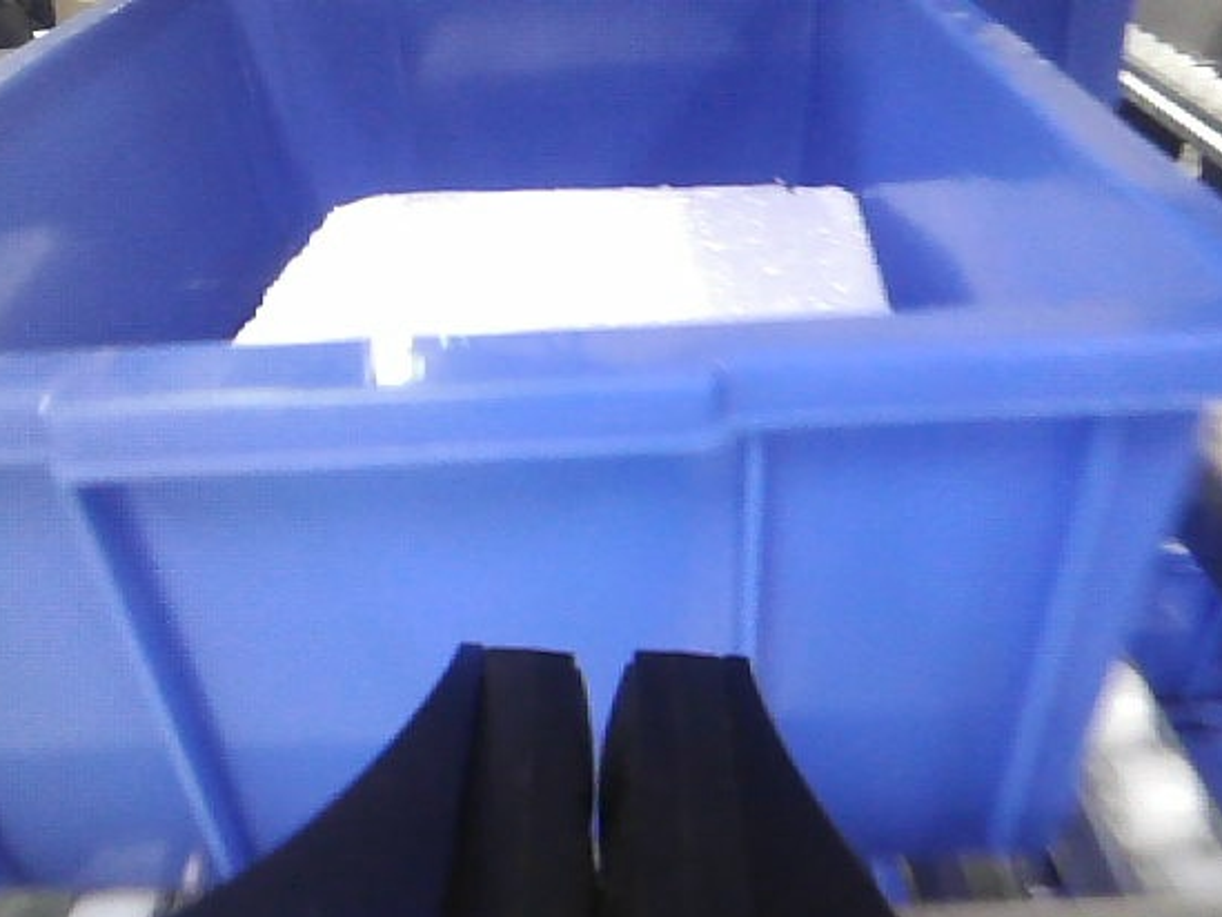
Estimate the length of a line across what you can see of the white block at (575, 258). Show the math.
Real size ≈ 24.2 cm
Edges: (285, 271), (870, 246)
Apparent size = √((870 − 285)² + (271 − 246)²) = 586 px
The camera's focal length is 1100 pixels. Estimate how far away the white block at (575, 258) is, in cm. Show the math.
Depth = focal length × real size ÷ apparent size = 1100 × 24.2 ÷ 586 = 45.4 cm
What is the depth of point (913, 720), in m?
0.269
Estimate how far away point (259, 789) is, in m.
0.280
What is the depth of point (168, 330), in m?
0.461
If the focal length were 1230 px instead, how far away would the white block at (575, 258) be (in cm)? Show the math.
Depth = focal length × real size ÷ apparent size = 1230 × 24.2 ÷ 586 = 50.8 cm
